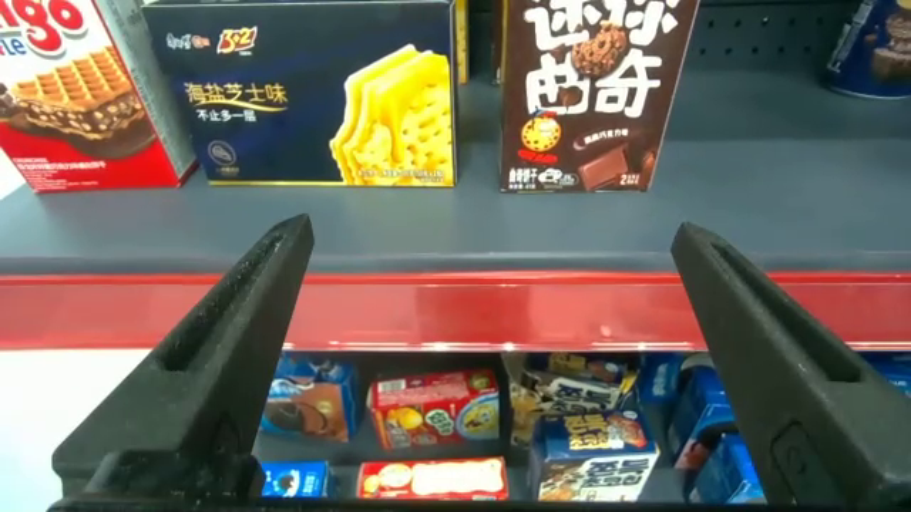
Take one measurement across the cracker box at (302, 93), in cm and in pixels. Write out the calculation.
Actual size: about 15.6 cm
Endpoints: (175, 93), (451, 93)
Size in the image = 451 - 175 = 276 px
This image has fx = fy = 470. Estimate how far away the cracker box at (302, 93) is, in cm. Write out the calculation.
Distance = focal length * actual size / size in the image = 470 * 15.6 / 276 = 26.6 cm
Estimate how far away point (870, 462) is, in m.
0.06
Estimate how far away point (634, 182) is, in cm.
27.4
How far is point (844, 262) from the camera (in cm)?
23.3
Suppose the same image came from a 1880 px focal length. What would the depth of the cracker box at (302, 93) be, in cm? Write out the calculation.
Distance = focal length * actual size / size in the image = 1880 * 15.6 / 276 = 106.3 cm
